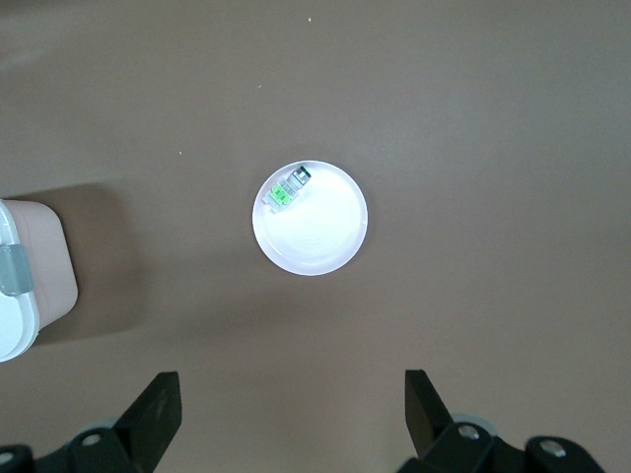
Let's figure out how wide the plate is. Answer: About 0.185 m.
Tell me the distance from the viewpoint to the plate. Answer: About 0.630 m.
